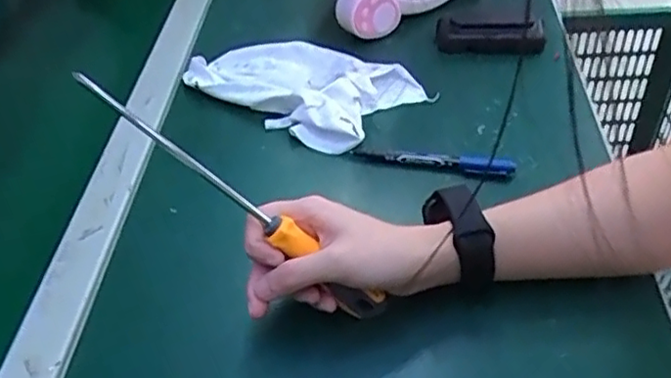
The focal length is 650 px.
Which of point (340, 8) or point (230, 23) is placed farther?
point (230, 23)

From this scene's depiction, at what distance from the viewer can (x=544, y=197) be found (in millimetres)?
458

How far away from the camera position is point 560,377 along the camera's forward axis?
40.9 cm

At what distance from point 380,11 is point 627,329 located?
38.6 centimetres

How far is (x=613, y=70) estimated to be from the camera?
1306 millimetres

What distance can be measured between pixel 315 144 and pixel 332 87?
0.170ft

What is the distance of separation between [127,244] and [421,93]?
0.965 feet

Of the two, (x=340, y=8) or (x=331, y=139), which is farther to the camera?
(x=340, y=8)

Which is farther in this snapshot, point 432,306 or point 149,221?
point 149,221

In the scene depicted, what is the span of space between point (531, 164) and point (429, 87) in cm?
12.8

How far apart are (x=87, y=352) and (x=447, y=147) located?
31.8 centimetres

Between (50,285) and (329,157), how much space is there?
0.241m

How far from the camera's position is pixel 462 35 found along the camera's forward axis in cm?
66.2

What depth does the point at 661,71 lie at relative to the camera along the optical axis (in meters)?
1.314

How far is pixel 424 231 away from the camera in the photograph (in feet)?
1.420

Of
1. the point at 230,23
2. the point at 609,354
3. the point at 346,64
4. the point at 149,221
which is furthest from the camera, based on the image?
the point at 230,23

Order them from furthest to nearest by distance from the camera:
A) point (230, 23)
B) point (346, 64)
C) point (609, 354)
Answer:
point (230, 23), point (346, 64), point (609, 354)

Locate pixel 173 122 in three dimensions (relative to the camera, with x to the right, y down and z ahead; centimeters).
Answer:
(-15.2, -6.2, 61.5)

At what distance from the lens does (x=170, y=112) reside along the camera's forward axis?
2.023 feet

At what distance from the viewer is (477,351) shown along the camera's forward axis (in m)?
0.422

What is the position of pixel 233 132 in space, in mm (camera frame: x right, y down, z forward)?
(-92, -51, 590)

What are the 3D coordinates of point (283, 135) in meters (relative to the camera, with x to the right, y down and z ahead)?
(-0.046, -0.047, 0.580)

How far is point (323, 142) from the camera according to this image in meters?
0.571
